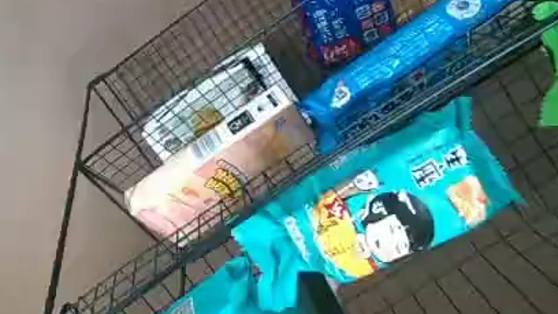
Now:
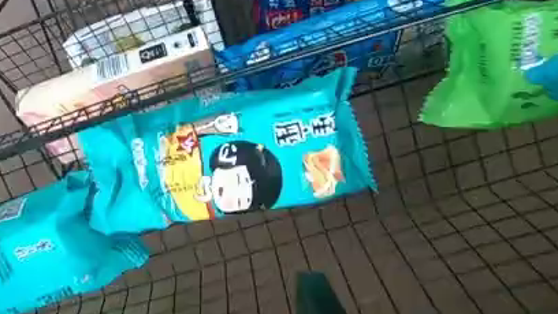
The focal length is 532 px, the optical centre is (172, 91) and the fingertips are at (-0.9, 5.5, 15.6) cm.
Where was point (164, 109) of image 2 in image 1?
[303, 184]
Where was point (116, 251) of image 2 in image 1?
out of view
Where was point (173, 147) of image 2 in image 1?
[323, 216]
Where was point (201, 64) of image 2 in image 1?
[293, 122]
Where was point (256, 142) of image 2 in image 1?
[398, 190]
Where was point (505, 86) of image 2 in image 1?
out of view
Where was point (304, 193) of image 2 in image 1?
[456, 224]
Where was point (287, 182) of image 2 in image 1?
[438, 218]
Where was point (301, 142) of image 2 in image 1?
[440, 179]
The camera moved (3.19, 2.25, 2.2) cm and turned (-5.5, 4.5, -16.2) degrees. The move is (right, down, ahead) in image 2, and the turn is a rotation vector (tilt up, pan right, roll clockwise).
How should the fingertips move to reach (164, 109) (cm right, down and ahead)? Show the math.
Same point in image 1: (303, 184)
Lens distortion: small
Without the rotation = (303, 184) rotated by (5.5, -4.5, 16.2) degrees = (235, 158)
Shift in x = 235 - 164 = 71 px
Pixels from centre = 235 - 172 = 63 px
Depth = (focal length * move right - pixels from centre * move ahead) / shift = (532 * 3.19 - 63 * 2.2) / 71 = (1697.08 - 138.6) / 71 = 1558.48 / 71 = 22.0 cm
Right of the camera = (x - centre x) * depth / focal length = (164 - 172) * 22.0 / 532 = -0.3 cm
Down from the camera = (y - centre y) * depth / focal length = (109 - 91) * 22.0 / 532 = 0.7 cm
Offset = (right, down, depth) - fingertips = (-0.3, 0.7, 22.0) - (-0.9, 5.5, 15.6) = (0.6, -4.8, 6.4) cm
Between the fingers? no
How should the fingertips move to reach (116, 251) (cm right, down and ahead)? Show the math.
Same point in image 1: out of view, so can't triangulate
Depth by eye ~ 24.1 cm
Right of the camera = (x - centre x) * depth / focal length = (116 - 172) * 24.1 / 532 = -2.5 cm
Down from the camera = (y - centre y) * depth / focal length = (251 - 91) * 24.1 / 532 = 7.2 cm
Offset = (right, down, depth) - fingertips = (-2.5, 7.2, 24.1) - (-0.9, 5.5, 15.6) = (-1.6, 1.7, 8.5) cm
Between the fingers? no
